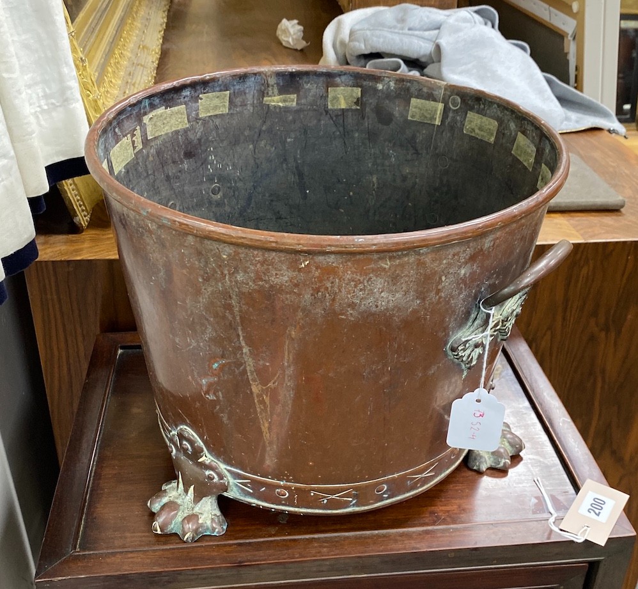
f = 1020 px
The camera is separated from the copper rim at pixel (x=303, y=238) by 0.708 m.
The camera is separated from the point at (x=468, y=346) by 0.791 m.
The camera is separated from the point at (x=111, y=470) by 0.942 m.
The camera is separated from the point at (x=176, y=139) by 0.971 m.
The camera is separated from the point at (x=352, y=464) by 0.835 m.
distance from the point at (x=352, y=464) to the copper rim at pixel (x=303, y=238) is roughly 0.221 m
